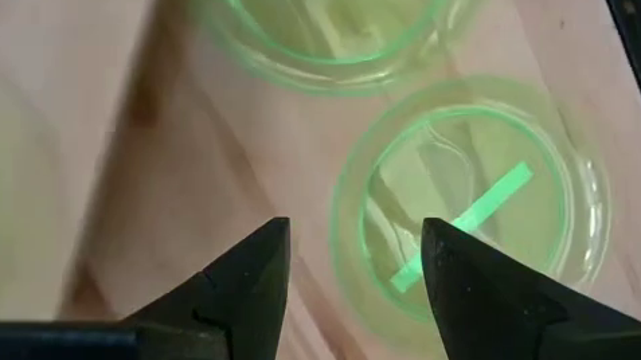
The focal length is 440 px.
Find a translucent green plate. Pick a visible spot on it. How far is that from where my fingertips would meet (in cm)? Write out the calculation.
Where the fingertips would meet: pixel (363, 238), depth ≈ 11.0 cm
Translucent green plate: pixel (473, 159), depth ≈ 24.7 cm
Ahead = object depth - fingertip depth = 24.7 - 11.0 = 13.7 cm
Right of the fingertips ≈ 7.6 cm
Down from the fingertips ≈ -2.1 cm
Distance = √(ahead² + right² + down²) = √(13.7² + 7.6² + (-2.1)²) = 15.8 cm
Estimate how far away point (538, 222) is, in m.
0.255
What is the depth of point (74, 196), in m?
0.179
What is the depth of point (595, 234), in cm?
26.1
